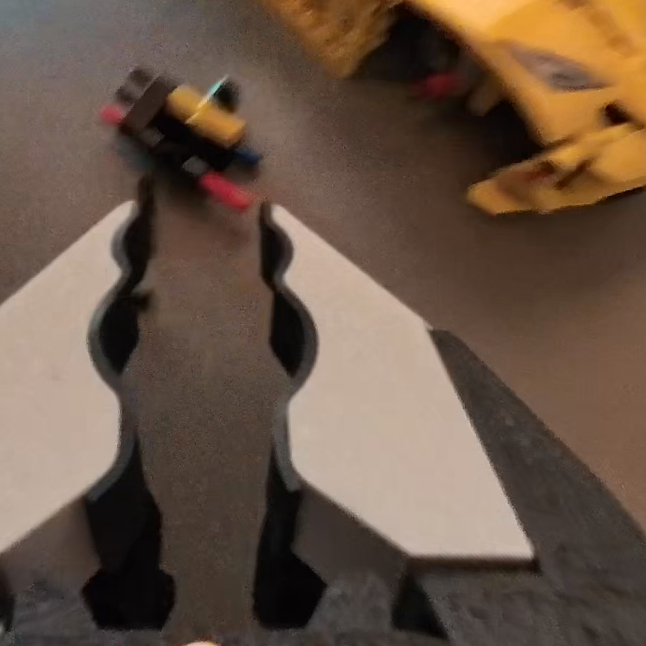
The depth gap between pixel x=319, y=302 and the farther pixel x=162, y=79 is 2.8 in.
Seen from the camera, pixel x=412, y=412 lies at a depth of 3.3 in.
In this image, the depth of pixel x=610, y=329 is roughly 7.6 in.
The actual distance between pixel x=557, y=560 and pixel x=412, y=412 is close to 0.9 in.
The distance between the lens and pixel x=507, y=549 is 2.8 in.
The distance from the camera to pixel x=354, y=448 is 3.1 in.
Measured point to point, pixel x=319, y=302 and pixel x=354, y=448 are 1.2 in apart.
